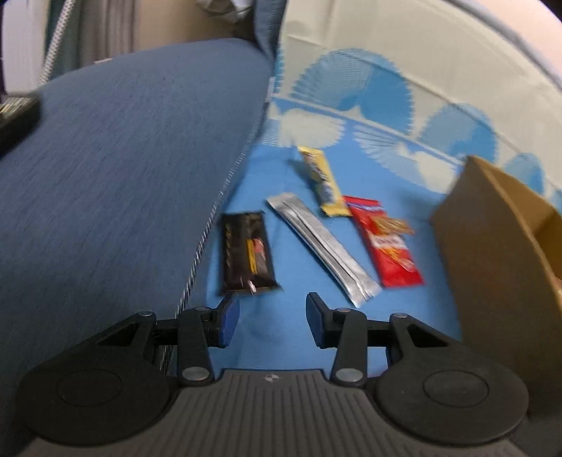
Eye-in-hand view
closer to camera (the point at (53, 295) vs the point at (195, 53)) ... The point at (53, 295)
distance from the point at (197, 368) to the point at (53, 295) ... 5 cm
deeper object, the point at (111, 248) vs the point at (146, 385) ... The point at (111, 248)
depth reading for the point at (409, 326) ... 8 cm
